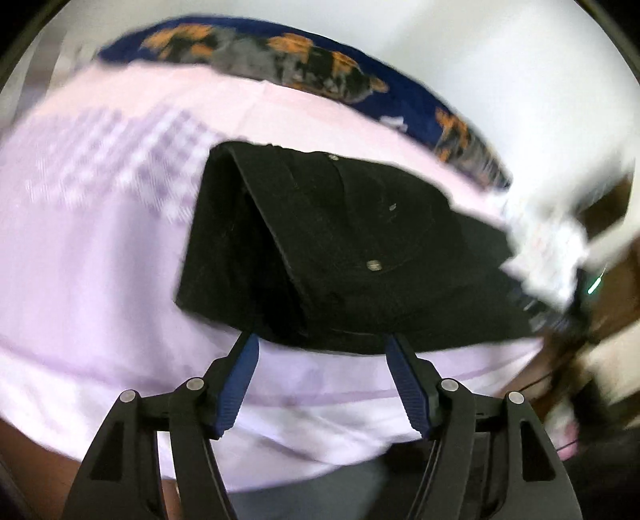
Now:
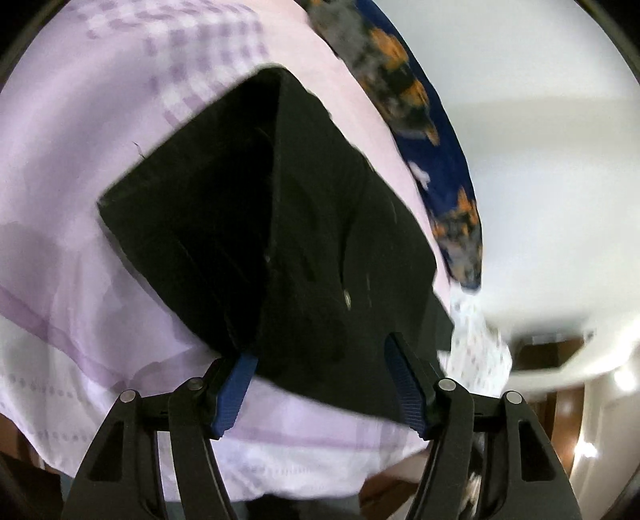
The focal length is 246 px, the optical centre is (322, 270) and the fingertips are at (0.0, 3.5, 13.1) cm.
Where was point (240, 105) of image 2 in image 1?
[216, 181]
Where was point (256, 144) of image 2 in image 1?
[248, 203]
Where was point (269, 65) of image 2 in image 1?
[214, 141]
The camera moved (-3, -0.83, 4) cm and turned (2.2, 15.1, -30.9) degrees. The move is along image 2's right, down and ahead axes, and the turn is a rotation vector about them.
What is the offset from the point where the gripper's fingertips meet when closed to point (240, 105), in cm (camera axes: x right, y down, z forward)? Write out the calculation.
Match in image 1: (216, 181)
Lens distortion: too large to triangulate
Depth ≈ 11.7 cm
Right of the camera ≈ -4.9 cm
Down from the camera ≈ -9.9 cm
From the fingertips = (right, down, depth) - fingertips = (-4.9, -9.9, 11.7) - (0.0, 3.5, 13.1) = (-4.9, -13.4, -1.4) cm
Would closing now pinch that exact spot? no
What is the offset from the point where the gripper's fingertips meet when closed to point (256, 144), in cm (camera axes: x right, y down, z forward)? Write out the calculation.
Match in image 1: (248, 203)
Lens distortion: too large to triangulate
Depth ≈ 11.7 cm
Right of the camera ≈ -3.6 cm
Down from the camera ≈ -6.8 cm
From the fingertips = (right, down, depth) - fingertips = (-3.6, -6.8, 11.7) - (0.0, 3.5, 13.1) = (-3.6, -10.3, -1.4) cm
Would closing now pinch that exact spot? no
